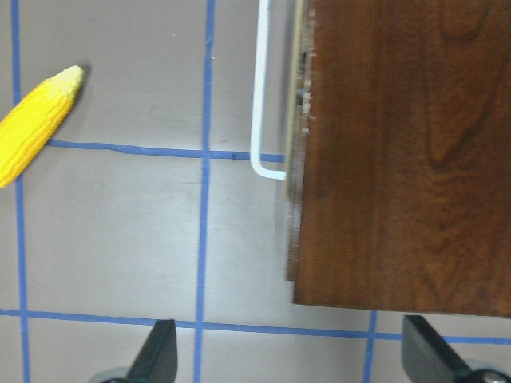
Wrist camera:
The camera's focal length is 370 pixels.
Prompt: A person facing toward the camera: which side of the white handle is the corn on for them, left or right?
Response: Right.

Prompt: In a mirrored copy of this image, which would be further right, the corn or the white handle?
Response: The corn.

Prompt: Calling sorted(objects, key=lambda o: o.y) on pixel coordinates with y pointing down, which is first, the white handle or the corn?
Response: The white handle.

